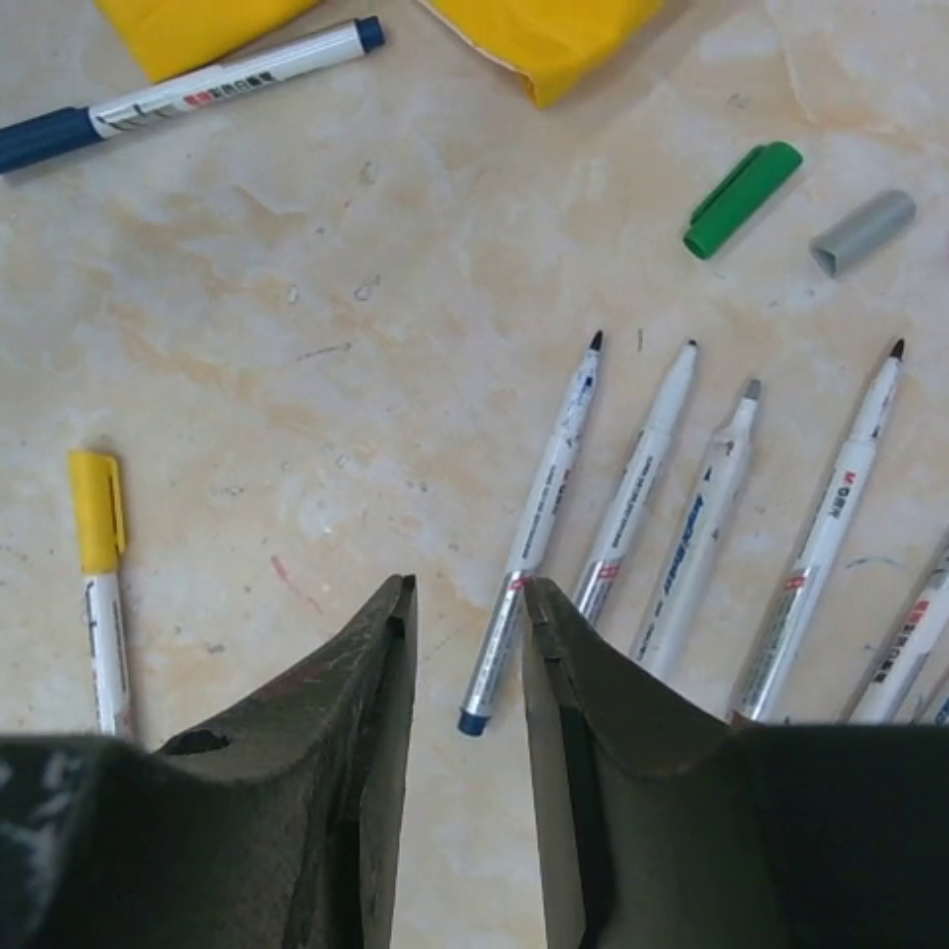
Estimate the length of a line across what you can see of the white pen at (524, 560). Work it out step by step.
Physical span ≈ 13.5 cm
Edges: (467, 734), (600, 333)
Span in pixels = √((600 − 467)² + (734 − 333)²) = 422 px
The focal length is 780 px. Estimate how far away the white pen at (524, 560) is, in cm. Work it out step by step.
Depth = focal length × physical span / span in pixels = 780 × 13.5 / 422 = 25.0 cm
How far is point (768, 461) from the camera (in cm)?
24.9
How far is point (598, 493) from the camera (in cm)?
25.3
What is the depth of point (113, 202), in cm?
26.2
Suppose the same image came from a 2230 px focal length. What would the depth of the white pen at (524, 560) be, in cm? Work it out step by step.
Depth = focal length × physical span / span in pixels = 2230 × 13.5 / 422 = 71.3 cm
